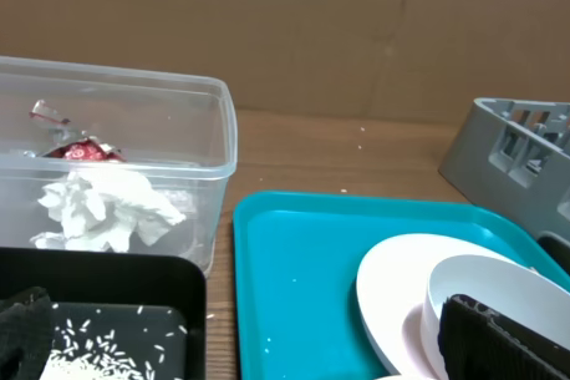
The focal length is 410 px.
Operator: If a hook dragged the small bowl at column 509, row 287 horizontally until it lined up with the picture's centre, would it move left or right?
Robot: Left.
Operator: Viewed in portrait after an anticlockwise quarter-turn, does the small bowl at column 509, row 287 lie toward the top or bottom?
Robot: Top.
